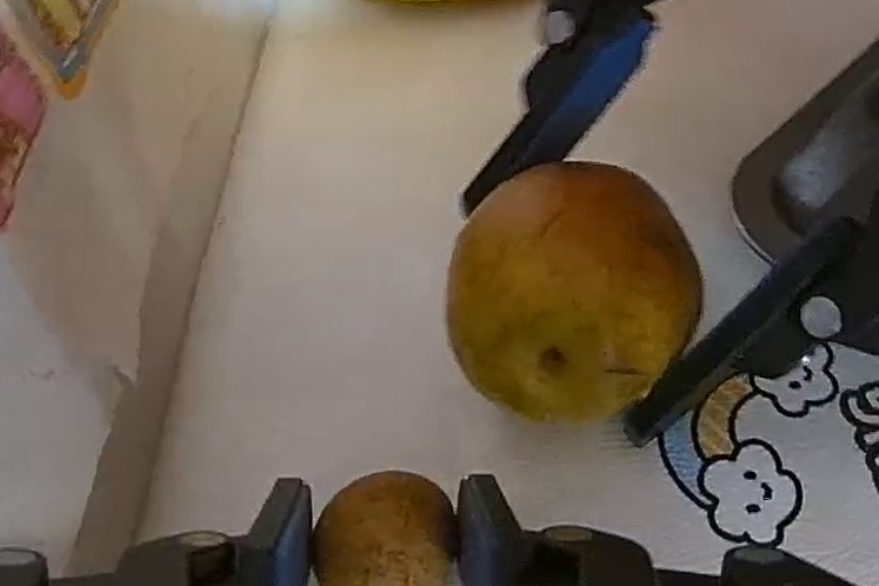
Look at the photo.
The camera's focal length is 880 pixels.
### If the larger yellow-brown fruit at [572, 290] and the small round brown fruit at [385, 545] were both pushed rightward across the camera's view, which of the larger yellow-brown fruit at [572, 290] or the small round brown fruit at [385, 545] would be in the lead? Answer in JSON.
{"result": "the larger yellow-brown fruit"}

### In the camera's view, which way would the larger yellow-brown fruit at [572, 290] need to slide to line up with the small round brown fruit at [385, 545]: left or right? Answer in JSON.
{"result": "left"}

